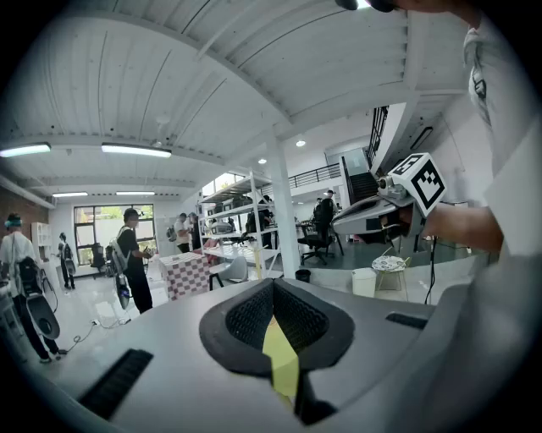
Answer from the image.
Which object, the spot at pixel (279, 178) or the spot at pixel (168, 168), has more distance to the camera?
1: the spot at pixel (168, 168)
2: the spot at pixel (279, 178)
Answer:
1
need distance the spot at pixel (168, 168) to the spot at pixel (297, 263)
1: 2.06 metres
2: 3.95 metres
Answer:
2
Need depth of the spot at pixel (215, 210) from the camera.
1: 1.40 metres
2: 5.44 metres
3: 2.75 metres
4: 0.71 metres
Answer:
3
